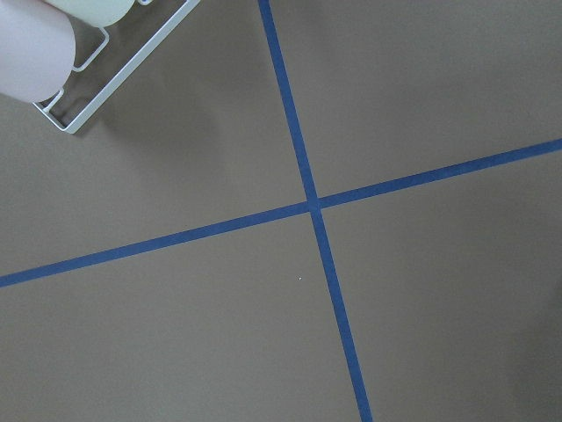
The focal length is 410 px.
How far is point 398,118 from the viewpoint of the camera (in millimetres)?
371

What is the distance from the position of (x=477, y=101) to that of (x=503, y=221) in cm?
11.0

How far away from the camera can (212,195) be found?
38.0cm

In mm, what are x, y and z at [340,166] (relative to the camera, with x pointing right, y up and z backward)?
(54, 43, -373)

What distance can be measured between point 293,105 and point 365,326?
0.21 metres

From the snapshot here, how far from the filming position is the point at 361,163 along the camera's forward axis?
0.37 meters

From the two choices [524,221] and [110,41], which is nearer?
[524,221]

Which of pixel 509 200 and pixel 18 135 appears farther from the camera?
pixel 18 135

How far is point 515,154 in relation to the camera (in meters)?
0.36

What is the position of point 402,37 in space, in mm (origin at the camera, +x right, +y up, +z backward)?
(110, 160, -372)

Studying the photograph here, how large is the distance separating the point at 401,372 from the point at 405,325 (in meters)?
0.04

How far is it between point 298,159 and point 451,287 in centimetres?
18.0

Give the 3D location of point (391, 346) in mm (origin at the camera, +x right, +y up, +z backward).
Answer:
(99, -120, -368)

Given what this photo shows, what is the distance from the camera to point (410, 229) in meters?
0.37

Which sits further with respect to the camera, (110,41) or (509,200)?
(110,41)

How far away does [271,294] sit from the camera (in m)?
0.38

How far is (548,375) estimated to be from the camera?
14.13 inches

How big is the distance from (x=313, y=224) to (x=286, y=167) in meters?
0.06

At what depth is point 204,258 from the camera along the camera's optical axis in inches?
14.94

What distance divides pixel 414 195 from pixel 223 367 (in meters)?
0.23

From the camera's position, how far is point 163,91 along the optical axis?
15.15 inches
